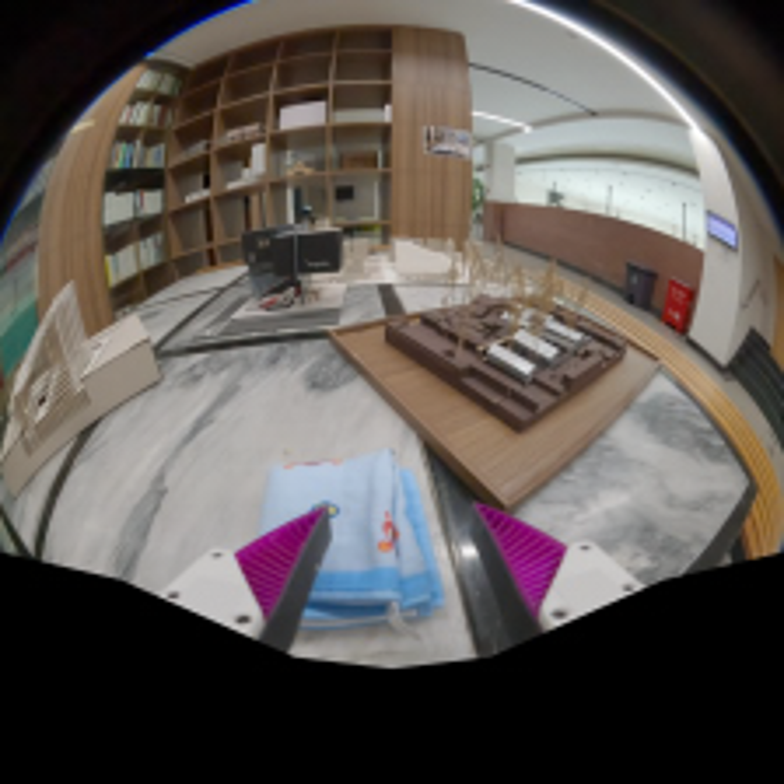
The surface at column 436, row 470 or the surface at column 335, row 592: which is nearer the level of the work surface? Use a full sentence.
Of the surface at column 436, row 470 and the surface at column 335, row 592, the surface at column 436, row 470 is lower.
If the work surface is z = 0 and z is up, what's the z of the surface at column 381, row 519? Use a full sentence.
The surface at column 381, row 519 is 4.5 cm above the work surface.
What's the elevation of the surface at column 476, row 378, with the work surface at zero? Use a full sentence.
The surface at column 476, row 378 is 2.3 cm above the work surface.
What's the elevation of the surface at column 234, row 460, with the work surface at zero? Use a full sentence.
The surface at column 234, row 460 is 0.0 cm above the work surface.
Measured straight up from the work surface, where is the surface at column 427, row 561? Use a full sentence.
Relative to the work surface, the height of the surface at column 427, row 561 is 1.6 cm.
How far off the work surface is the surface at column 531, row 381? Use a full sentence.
Relative to the work surface, the height of the surface at column 531, row 381 is 2.7 cm.
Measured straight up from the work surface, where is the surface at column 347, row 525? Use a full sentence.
Measured up from the work surface, the surface at column 347, row 525 is at 3.4 cm.
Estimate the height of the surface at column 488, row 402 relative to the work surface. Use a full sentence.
Measured up from the work surface, the surface at column 488, row 402 is at 1.6 cm.
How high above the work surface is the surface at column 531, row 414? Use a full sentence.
Measured up from the work surface, the surface at column 531, row 414 is at 2.3 cm.
